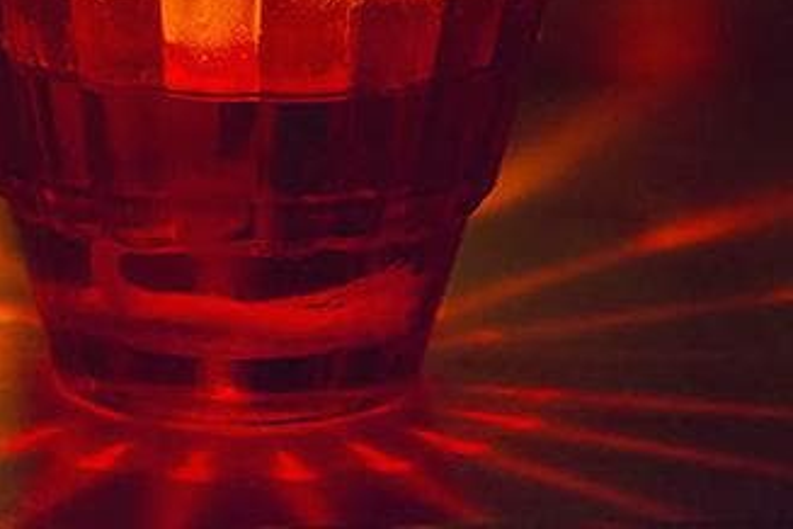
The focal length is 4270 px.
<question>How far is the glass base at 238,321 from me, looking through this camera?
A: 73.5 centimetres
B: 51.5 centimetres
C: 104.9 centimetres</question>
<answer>B</answer>
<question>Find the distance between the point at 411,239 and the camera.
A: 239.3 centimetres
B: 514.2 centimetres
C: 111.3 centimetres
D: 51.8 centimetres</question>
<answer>D</answer>
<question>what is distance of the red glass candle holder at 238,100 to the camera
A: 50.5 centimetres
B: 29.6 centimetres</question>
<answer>A</answer>
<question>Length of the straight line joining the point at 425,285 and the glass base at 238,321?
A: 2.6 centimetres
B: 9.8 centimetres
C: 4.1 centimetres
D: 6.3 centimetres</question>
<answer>A</answer>
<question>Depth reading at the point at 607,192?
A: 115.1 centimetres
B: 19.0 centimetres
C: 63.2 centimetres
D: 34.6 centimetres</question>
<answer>C</answer>
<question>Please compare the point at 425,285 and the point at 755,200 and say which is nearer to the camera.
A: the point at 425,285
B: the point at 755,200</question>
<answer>A</answer>
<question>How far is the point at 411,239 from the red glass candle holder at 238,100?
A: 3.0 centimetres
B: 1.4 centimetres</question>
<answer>A</answer>
